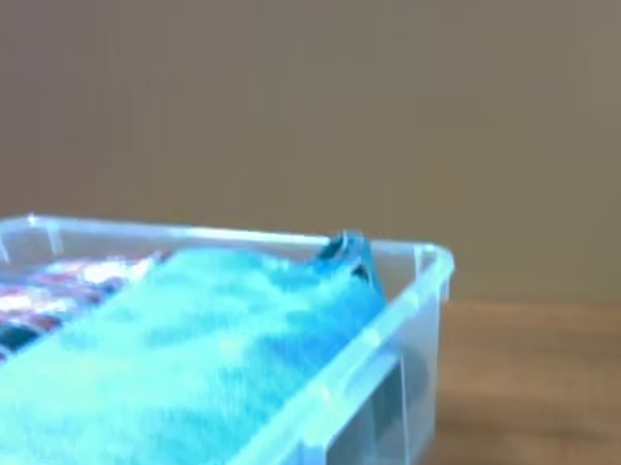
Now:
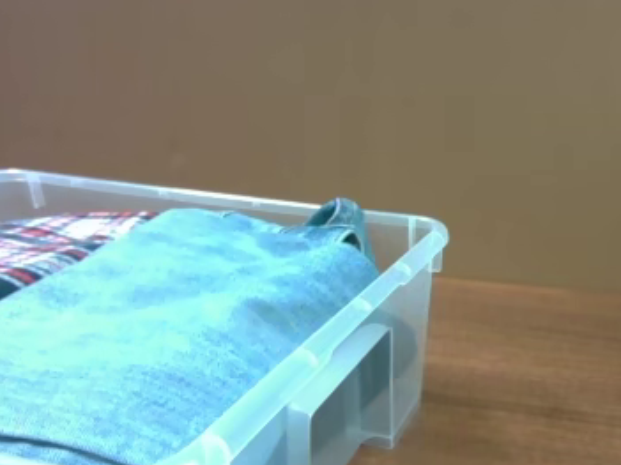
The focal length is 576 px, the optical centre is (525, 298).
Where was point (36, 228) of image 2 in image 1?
[55, 274]
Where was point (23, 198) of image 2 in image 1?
[43, 245]
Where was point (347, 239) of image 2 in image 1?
[355, 272]
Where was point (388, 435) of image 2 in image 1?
[403, 462]
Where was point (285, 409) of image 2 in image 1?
[300, 443]
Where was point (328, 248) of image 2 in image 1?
[336, 282]
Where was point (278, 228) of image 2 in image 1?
[288, 264]
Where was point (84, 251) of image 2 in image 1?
[102, 295]
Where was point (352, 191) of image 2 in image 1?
[360, 222]
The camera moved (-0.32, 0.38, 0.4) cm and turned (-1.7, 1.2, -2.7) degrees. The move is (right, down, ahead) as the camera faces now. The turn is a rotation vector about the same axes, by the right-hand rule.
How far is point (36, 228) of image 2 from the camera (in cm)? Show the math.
Same point in image 1: (55, 274)
Lens distortion: too large to triangulate
Depth ~ 40.9 cm
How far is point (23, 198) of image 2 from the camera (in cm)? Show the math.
Same point in image 1: (43, 245)
Lens distortion: too large to triangulate
Depth ~ 46.6 cm
